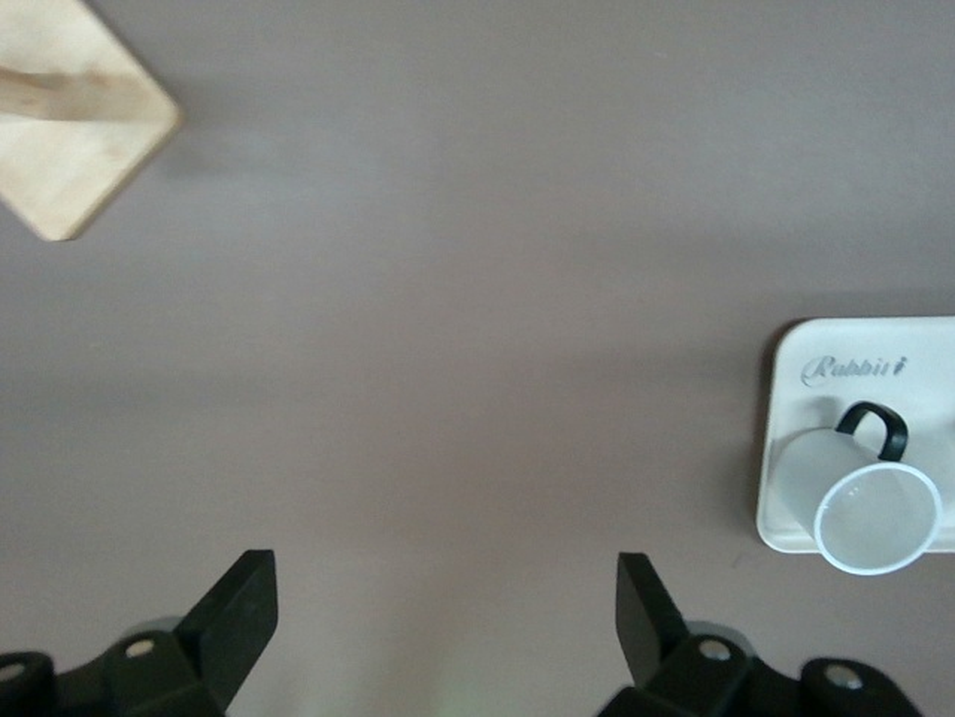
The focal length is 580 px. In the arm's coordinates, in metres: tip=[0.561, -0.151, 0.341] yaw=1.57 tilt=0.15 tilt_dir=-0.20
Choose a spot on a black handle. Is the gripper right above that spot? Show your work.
Black handle: pixel (897, 432)
Where the gripper would land: (481, 343)
Offset right in the image ≈ 0.318 m
Offset up in the image ≈ -0.060 m
Image right, in the arm's axes = (cos(yaw), sin(yaw)) = (cos(1.57), sin(1.57)) = (0.001, 1.000)
Image up, in the arm's axes = (-sin(yaw), cos(yaw)) = (-1.000, 0.001)
Move = offset right * image right + offset up * image up = 0.318 * (0.001, 1.000) + (-0.060) * (-1.000, 0.001) = (0.060, 0.318) m
Goal = tip + move = (0.561, -0.151) + (0.060, 0.318) = (0.621, 0.167) m
Length of the move = sqrt(0.060^2 + 0.318^2) = 0.324 m
Lined up (within 0.02 m)? 0.324 >= 0.02, so no
